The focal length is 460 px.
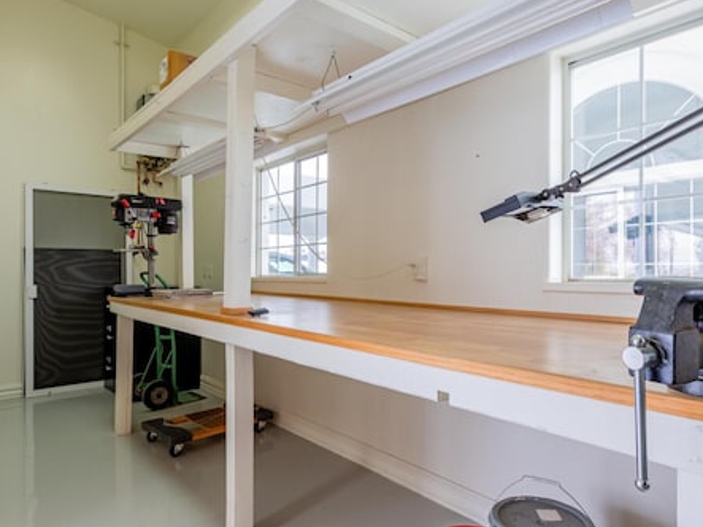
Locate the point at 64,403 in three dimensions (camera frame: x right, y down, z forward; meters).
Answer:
(-2.52, 1.24, 4.01)

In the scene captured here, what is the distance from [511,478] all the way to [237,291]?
1.48m

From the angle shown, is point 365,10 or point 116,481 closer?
point 365,10

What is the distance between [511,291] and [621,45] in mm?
1126

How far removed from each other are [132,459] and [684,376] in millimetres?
3031

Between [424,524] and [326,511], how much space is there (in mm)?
481

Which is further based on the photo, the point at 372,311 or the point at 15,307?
the point at 15,307

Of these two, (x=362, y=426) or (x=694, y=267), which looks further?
(x=362, y=426)

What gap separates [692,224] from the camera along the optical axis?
1.77 meters

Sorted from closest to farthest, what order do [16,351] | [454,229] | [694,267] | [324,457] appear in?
1. [694,267]
2. [454,229]
3. [324,457]
4. [16,351]

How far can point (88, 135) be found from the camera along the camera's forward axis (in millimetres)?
4575

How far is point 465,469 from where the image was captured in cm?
222

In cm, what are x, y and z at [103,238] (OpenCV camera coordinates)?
(-247, -24, 462)

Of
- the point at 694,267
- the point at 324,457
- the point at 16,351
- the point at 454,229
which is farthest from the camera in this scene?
the point at 16,351

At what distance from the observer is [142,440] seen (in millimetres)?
3155

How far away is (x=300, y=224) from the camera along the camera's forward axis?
3.85 metres

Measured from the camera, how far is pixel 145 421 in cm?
329

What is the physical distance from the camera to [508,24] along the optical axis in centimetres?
136

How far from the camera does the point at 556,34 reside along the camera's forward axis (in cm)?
140

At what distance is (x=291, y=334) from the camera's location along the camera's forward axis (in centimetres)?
146

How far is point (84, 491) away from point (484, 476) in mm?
2068

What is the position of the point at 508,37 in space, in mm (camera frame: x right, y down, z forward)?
(476, -681, 1423)

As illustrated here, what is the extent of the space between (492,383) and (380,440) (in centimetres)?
200
